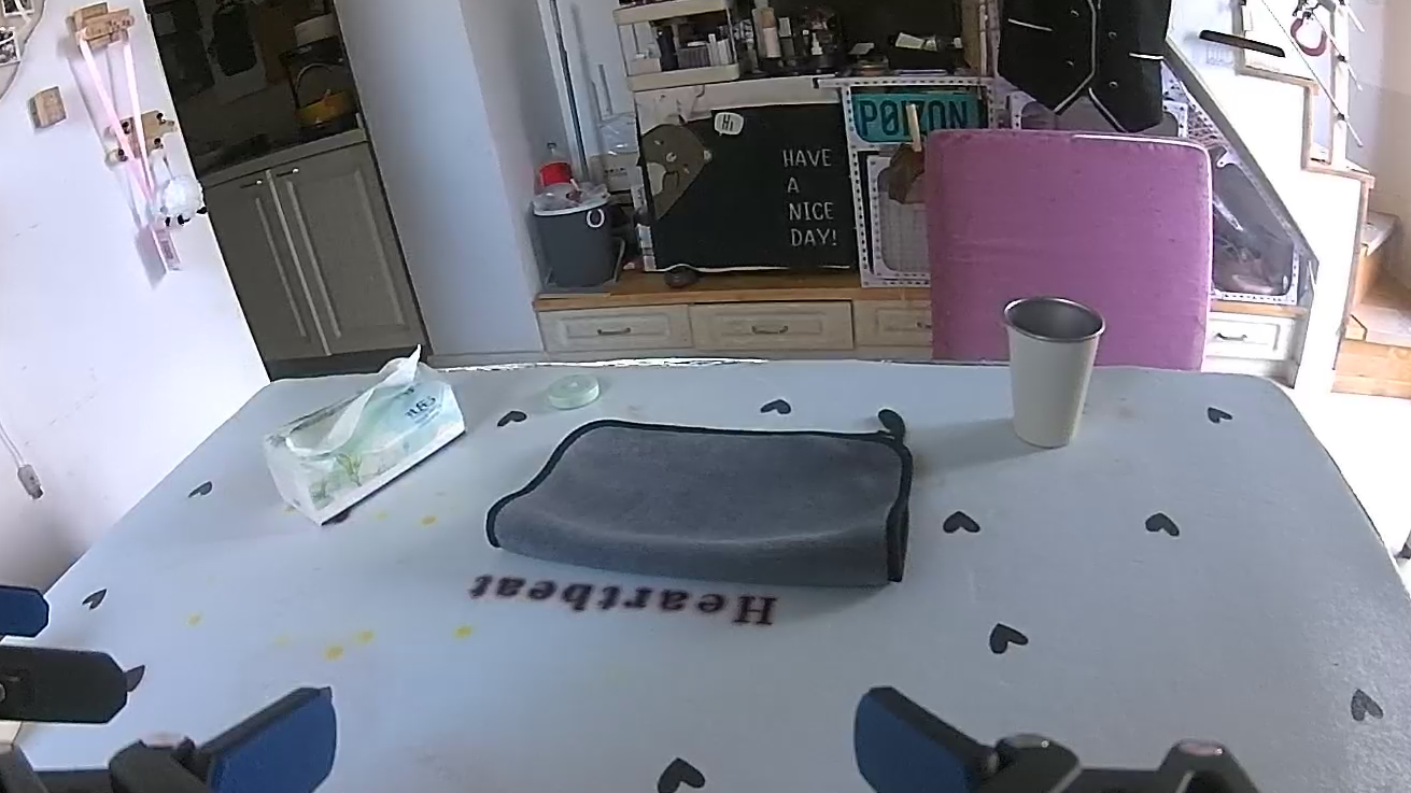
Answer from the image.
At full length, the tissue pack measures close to 19.1 centimetres.
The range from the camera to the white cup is 55.9 centimetres.
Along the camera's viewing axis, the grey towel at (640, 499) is 61.7 centimetres out.
